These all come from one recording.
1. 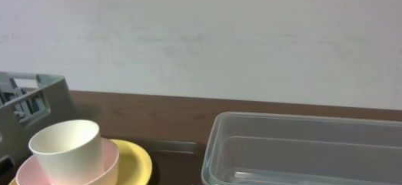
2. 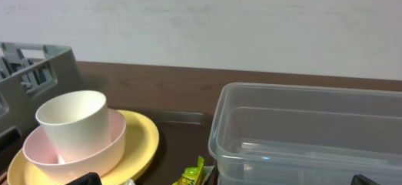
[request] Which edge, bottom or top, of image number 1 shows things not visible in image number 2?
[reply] top
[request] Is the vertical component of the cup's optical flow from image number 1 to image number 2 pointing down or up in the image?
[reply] up
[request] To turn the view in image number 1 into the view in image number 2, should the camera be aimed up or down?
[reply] down
